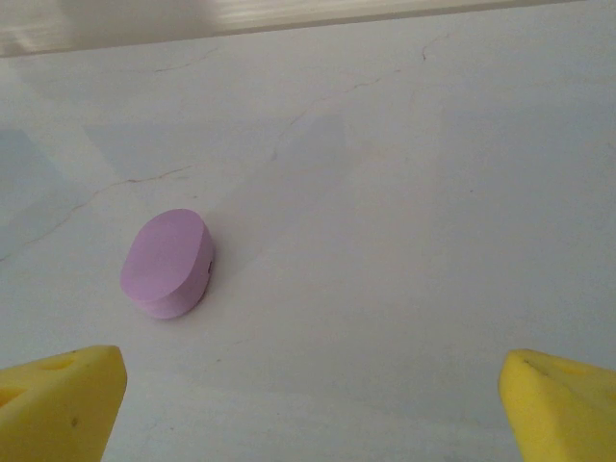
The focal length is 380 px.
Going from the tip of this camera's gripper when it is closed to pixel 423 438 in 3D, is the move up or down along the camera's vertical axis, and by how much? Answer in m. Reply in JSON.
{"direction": "down", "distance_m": 0.045}

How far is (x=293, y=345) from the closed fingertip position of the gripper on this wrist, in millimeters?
84

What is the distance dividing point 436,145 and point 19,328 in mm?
269

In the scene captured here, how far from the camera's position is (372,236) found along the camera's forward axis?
0.679 ft

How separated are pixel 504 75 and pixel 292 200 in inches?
7.47

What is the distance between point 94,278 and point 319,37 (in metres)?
0.297

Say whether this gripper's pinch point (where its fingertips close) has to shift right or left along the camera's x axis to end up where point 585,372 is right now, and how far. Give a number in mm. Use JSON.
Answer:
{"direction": "right", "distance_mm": 56}

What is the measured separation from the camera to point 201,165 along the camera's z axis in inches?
10.77

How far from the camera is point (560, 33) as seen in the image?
302 millimetres

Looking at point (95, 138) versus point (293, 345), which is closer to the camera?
point (293, 345)

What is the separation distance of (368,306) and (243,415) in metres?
0.074

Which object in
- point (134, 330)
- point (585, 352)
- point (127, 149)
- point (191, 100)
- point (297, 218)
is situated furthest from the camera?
point (191, 100)

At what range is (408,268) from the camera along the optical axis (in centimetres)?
19.0

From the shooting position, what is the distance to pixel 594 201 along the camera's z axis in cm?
19.6

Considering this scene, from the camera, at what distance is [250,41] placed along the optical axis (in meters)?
0.390

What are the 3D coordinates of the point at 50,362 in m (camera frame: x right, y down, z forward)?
(-0.055, 0.028, 0.081)

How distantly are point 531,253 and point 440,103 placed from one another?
13.6 centimetres

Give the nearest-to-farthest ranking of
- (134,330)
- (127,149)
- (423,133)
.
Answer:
(134,330), (423,133), (127,149)

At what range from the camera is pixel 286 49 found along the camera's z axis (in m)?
0.365

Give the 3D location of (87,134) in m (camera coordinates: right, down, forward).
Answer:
(-0.193, -0.085, 0.330)

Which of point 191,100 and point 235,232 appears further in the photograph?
point 191,100

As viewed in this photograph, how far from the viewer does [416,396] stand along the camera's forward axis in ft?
0.500

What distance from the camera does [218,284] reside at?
0.204 meters

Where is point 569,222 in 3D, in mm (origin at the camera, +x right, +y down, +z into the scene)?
(134, -4, 191)

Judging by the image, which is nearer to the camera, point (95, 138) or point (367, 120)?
point (367, 120)

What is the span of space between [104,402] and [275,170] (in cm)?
18.9

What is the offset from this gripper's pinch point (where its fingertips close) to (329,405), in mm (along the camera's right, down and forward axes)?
(8, 39, 62)
